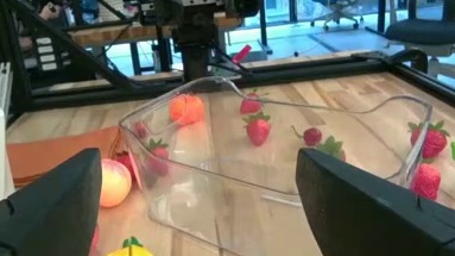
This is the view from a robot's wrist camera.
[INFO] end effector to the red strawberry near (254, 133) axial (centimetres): 34.0
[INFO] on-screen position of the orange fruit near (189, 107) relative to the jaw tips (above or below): above
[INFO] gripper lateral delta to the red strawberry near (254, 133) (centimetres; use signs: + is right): 9.0
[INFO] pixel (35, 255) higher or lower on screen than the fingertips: lower
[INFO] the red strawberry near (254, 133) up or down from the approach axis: down
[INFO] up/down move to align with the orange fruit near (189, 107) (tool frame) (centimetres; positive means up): -13.2
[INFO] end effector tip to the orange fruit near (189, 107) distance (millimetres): 397
